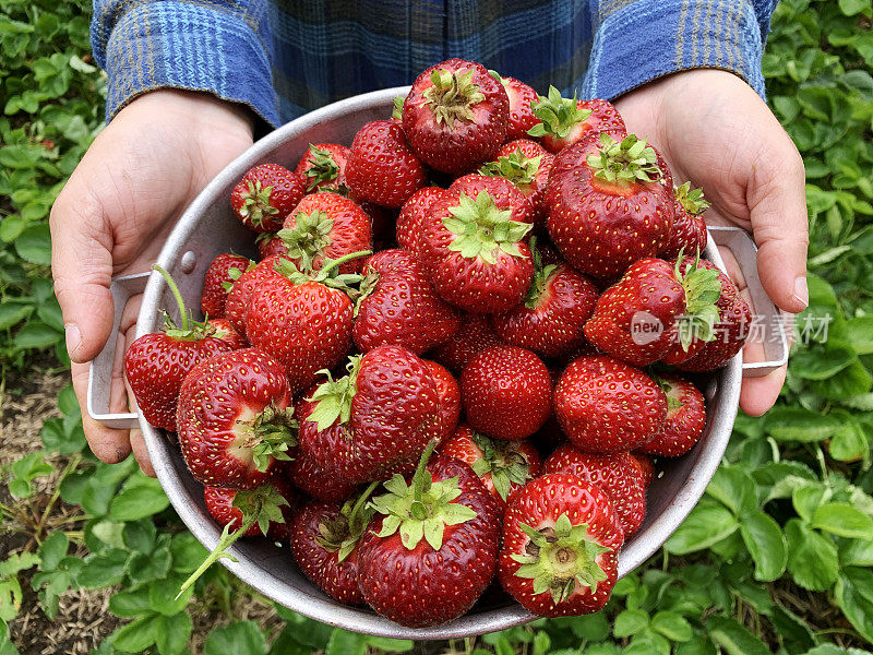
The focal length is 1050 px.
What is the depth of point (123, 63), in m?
0.43
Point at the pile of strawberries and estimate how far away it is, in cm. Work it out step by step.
Pixel: (449, 352)
Endpoints: (213, 513), (689, 190)
Span in pixels = √((689 - 213)² + (513 - 190)²) = 575 px
Actual span ≈ 18.8 cm
Distance from the camera = focal length × actual span / span in pixels = 1050 × 18.8 / 575 = 34.3 cm
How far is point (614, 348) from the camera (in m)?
0.34
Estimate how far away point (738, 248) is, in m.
0.42
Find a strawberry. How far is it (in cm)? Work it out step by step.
Pixel: (430, 545)
Endpoints: (397, 621), (463, 464)
Span in pixels = √((463 - 397)² + (621 - 464)²) = 170 px
Actual span ≈ 5.1 cm
Distance from the camera = focal length × actual span / span in pixels = 1050 × 5.1 / 170 = 31.5 cm
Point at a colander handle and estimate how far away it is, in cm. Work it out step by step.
Pixel: (109, 356)
Endpoints: (103, 424), (126, 275)
Span in pixels = √((126 - 103)² + (424 - 275)²) = 151 px
Actual span ≈ 5.7 cm
Distance from the camera = focal length × actual span / span in pixels = 1050 × 5.7 / 151 = 39.6 cm
